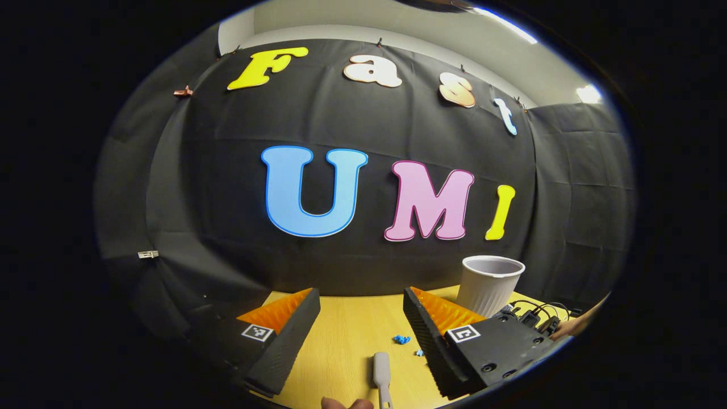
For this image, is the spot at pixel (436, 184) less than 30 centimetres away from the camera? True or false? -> False
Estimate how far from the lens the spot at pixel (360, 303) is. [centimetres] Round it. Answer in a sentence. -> The spot at pixel (360, 303) sits about 64 centimetres away.
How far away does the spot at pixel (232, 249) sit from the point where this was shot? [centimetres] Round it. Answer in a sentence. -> The depth is 53 centimetres.
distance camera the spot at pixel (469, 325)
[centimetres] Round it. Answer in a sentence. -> The depth is 6 centimetres.
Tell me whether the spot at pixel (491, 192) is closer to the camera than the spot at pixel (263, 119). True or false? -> False
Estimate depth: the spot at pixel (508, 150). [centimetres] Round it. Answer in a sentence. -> It's roughly 59 centimetres from the lens.
